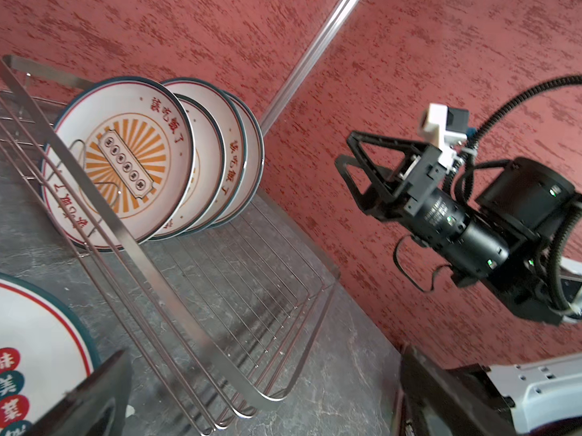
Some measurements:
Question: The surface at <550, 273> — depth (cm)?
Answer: approximately 29.5 cm

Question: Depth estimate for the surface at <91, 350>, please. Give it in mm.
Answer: approximately 207 mm

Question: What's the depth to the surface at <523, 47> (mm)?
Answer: approximately 655 mm

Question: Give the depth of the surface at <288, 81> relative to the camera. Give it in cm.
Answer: approximately 86.2 cm

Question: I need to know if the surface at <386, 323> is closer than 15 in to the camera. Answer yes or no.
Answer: no

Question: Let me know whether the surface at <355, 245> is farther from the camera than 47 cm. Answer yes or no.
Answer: yes

